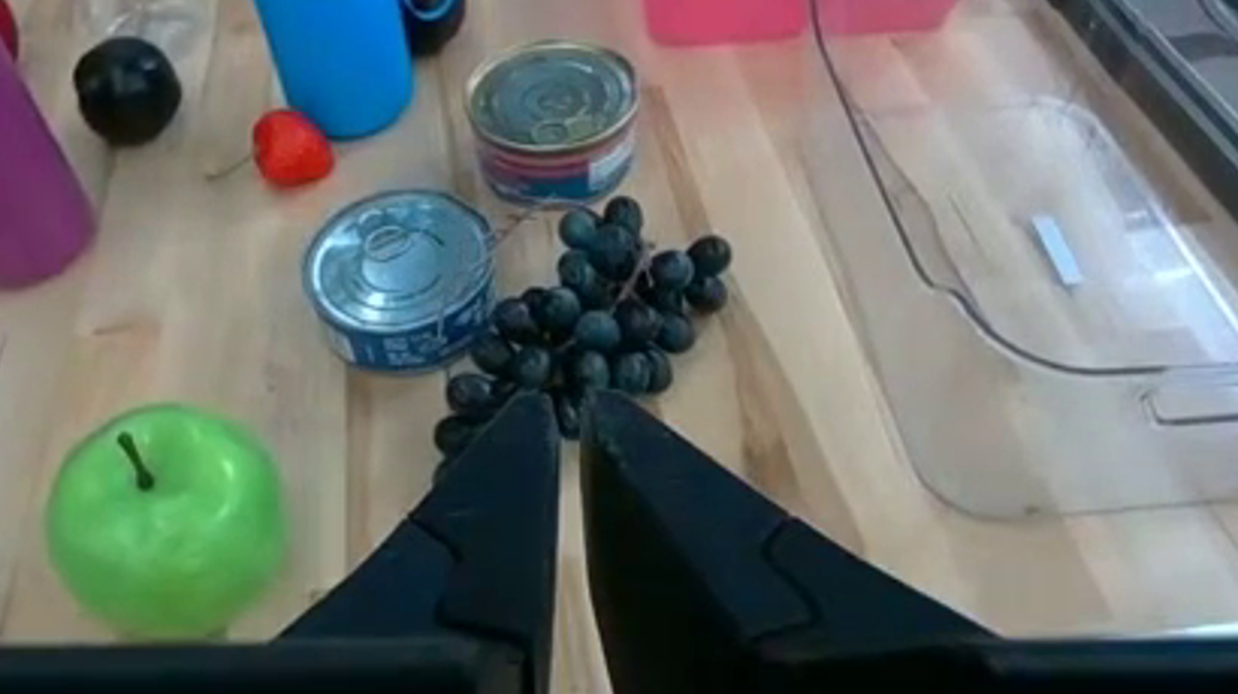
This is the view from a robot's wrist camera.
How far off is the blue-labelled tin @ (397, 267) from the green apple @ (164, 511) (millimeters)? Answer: 151 mm or so.
